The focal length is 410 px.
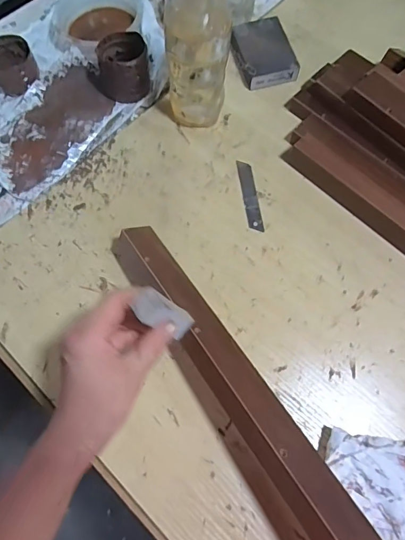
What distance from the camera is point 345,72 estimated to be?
515mm

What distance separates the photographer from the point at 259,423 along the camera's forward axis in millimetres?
352

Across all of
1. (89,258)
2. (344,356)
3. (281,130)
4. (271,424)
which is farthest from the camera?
(281,130)

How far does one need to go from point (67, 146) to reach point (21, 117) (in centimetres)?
8.3

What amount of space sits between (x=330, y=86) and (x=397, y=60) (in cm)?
10.2

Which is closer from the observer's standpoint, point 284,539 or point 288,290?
point 284,539

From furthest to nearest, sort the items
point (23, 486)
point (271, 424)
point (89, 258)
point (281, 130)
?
1. point (281, 130)
2. point (89, 258)
3. point (271, 424)
4. point (23, 486)

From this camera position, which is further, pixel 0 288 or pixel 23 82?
pixel 23 82

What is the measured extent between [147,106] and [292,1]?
0.951 feet

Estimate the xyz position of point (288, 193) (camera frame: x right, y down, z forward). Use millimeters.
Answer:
(107, -96, 514)

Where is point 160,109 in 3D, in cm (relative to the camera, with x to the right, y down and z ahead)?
(-5.7, -21.9, 56.5)

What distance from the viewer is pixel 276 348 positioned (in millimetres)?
445

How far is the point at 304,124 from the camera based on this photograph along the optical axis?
521mm

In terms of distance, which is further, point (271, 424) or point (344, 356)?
point (344, 356)

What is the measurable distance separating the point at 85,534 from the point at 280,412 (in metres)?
1.049

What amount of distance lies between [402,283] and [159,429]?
31.3 cm

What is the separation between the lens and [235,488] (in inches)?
15.69

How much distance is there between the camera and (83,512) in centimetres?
115.2

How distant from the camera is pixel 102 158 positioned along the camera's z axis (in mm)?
537

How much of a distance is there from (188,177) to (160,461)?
1.082ft

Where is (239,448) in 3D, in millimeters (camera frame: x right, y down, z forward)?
(36, 176, 407)

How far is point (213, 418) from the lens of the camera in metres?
0.423

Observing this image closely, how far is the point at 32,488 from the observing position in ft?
0.960
